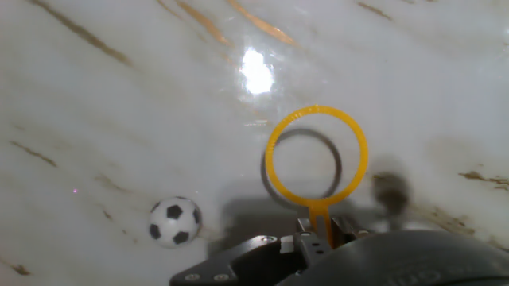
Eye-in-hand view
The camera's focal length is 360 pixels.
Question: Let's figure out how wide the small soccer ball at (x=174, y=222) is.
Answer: 3cm.

